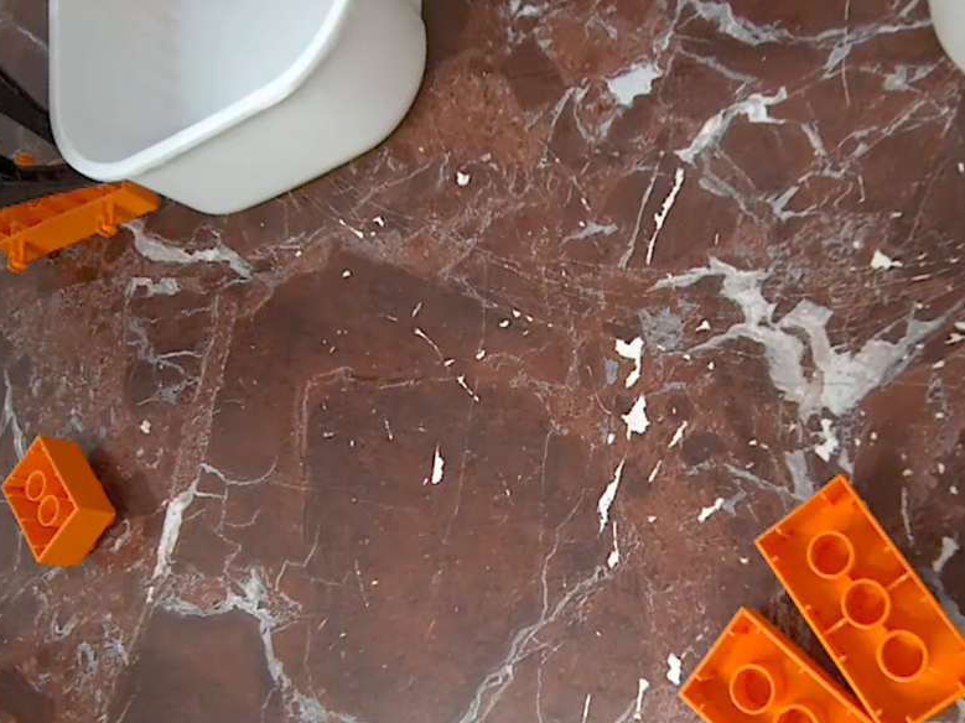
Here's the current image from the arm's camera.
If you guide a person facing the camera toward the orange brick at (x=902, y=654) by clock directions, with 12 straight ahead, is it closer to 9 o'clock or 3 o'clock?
9 o'clock
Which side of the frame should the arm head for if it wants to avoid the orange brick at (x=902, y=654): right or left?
left
